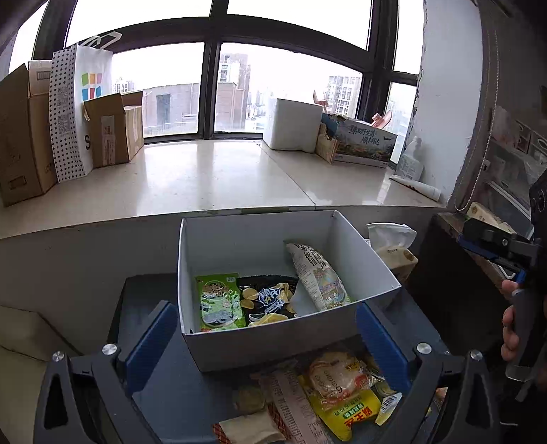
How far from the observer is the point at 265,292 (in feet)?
1.10

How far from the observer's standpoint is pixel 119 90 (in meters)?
0.55

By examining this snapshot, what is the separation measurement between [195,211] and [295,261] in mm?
200

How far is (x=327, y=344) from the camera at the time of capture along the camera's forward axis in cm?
29.4

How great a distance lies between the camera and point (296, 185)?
47.5cm

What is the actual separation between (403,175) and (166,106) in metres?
0.93

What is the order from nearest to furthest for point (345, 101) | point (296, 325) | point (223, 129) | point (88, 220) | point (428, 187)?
1. point (296, 325)
2. point (88, 220)
3. point (428, 187)
4. point (223, 129)
5. point (345, 101)

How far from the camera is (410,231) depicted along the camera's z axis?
1.253ft

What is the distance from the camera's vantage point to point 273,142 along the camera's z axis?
0.70 m

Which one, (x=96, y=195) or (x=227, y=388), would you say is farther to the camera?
(x=96, y=195)

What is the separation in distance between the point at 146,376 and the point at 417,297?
1243mm

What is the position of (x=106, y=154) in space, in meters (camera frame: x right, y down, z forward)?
(-0.479, -0.210, 0.471)

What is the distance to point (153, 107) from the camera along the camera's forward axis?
66.0 cm

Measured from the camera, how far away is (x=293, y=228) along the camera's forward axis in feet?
1.33

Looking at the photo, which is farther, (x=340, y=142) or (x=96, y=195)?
(x=340, y=142)

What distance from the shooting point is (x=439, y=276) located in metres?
0.89

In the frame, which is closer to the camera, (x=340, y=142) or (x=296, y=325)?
(x=296, y=325)

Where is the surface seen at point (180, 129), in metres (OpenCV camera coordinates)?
(-0.361, -0.373, 0.751)

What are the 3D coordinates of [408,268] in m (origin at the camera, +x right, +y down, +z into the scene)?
(0.286, 0.091, 0.388)

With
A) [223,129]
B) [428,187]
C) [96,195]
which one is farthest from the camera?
[223,129]

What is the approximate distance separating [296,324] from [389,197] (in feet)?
1.51

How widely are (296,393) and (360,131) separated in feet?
2.49

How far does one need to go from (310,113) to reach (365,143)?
228 mm
